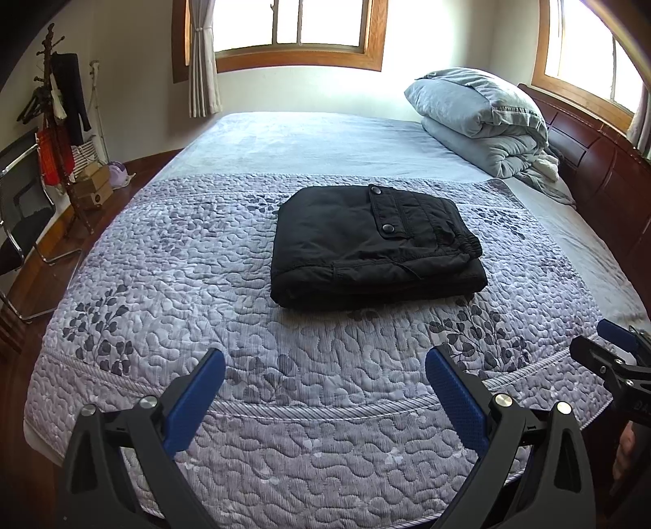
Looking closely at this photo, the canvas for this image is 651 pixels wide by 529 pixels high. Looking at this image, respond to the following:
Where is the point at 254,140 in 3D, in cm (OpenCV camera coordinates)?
(-29.8, -57.4, 90.9)

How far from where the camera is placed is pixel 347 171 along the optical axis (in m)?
0.731

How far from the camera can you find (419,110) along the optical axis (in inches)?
43.94

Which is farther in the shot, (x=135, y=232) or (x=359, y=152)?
(x=359, y=152)

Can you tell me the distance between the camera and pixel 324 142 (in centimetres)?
91.7

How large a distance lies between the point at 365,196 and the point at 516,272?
36.6cm

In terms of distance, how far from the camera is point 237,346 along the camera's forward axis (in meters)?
0.294

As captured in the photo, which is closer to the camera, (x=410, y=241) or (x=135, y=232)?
(x=410, y=241)

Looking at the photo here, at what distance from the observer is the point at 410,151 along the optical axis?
92.1 centimetres

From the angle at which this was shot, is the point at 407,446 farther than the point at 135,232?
No

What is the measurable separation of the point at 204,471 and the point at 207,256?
13.51 inches

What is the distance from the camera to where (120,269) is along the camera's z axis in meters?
0.368

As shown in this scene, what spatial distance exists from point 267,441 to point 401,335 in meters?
0.218

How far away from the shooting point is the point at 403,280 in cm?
31.3

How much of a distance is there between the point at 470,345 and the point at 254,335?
30.7cm

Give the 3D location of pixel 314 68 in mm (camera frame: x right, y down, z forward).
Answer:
(-78, -1607, 1438)

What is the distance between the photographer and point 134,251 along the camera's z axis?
40.7cm

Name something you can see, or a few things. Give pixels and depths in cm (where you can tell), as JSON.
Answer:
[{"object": "folded grey duvet", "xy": [484, 118], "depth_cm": 73.5}, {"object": "purple quilted bedspread", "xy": [183, 261], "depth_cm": 39.7}, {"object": "dark wooden headboard", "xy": [602, 163]}, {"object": "black pants", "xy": [374, 248], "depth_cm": 33.8}, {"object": "coat rack", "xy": [48, 60]}, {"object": "metal chair", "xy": [20, 204]}]
